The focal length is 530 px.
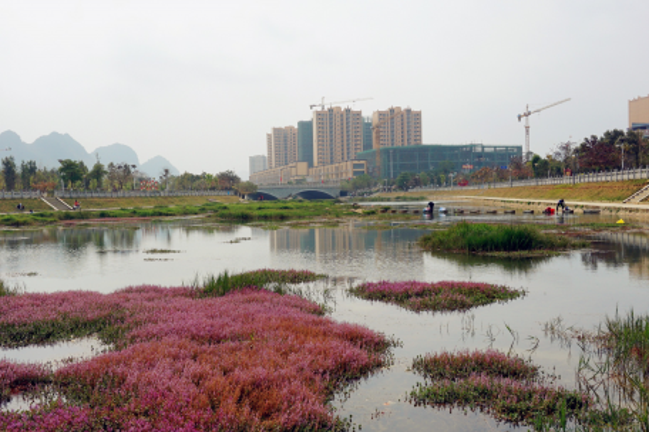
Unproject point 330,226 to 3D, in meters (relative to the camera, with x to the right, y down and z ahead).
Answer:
(0.55, 1.13, 52.87)

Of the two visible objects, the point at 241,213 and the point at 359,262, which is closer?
the point at 359,262

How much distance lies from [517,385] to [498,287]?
32.6ft

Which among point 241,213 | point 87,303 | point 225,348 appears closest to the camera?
point 225,348

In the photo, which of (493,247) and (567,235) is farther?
(567,235)

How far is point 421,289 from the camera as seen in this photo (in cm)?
1781

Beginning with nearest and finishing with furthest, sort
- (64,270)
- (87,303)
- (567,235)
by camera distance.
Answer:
1. (87,303)
2. (64,270)
3. (567,235)

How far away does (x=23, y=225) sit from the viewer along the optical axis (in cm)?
6077

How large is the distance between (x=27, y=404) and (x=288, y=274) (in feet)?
44.5

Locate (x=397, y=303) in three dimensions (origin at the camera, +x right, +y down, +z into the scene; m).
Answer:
(2.28, 2.78, 16.76)

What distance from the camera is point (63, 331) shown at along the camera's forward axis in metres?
12.8

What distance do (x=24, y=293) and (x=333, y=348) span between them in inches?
482

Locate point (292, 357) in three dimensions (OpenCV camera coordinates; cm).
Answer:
(-61, 266, 979)

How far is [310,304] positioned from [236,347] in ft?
16.8

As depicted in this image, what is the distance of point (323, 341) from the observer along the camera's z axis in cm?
1106

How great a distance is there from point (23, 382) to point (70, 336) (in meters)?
3.52

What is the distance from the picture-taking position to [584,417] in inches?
302

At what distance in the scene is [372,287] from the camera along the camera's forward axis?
18622 millimetres

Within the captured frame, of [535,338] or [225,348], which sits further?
[535,338]

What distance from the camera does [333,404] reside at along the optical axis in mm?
8589

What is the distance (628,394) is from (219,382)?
6484 mm

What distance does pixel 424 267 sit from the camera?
957 inches

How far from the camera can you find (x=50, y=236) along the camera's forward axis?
4594 centimetres
